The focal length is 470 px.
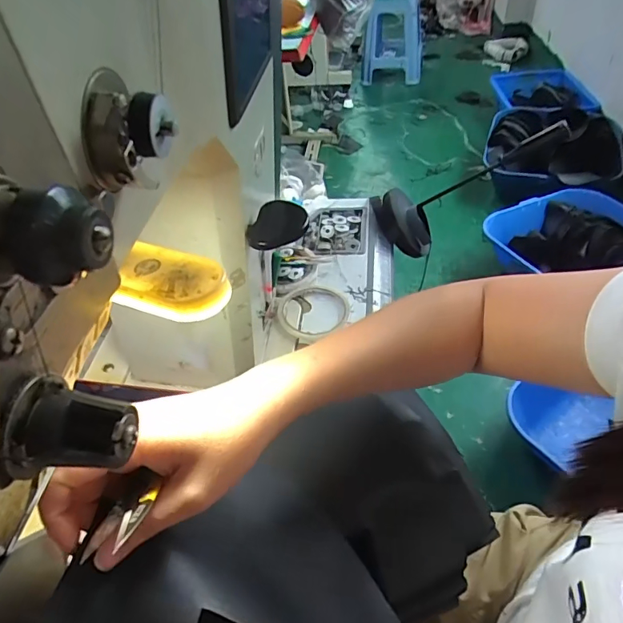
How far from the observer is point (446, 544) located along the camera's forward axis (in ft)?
1.207

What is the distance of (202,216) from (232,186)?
0.103 ft

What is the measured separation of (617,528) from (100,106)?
0.295 m

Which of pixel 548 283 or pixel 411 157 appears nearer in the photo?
pixel 548 283

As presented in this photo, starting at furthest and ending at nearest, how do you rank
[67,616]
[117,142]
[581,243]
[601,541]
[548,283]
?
[581,243], [548,283], [601,541], [67,616], [117,142]

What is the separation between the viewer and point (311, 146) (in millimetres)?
2527

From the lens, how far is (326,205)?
0.751 meters

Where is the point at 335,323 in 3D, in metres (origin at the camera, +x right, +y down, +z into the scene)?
(0.030, 0.014, 0.575)

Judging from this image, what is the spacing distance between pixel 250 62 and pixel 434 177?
6.646 feet

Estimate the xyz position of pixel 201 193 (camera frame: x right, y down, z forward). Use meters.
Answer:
(-0.076, -0.081, 0.322)

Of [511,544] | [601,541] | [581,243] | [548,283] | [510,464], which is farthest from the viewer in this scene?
[581,243]

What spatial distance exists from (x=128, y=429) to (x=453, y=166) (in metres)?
2.493

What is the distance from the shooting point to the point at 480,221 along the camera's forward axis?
1848 millimetres

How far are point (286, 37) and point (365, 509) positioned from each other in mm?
1438

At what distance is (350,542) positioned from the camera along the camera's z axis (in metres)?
0.361

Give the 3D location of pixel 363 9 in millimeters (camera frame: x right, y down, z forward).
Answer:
(171, -998, 1541)

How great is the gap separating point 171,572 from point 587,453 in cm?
25.0

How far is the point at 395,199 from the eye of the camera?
724 millimetres

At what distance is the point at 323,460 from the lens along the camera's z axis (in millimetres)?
394

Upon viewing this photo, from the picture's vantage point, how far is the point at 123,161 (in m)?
0.154

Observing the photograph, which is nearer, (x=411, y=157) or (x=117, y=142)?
(x=117, y=142)

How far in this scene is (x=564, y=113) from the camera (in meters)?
1.853

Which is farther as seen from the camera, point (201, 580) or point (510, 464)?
point (510, 464)
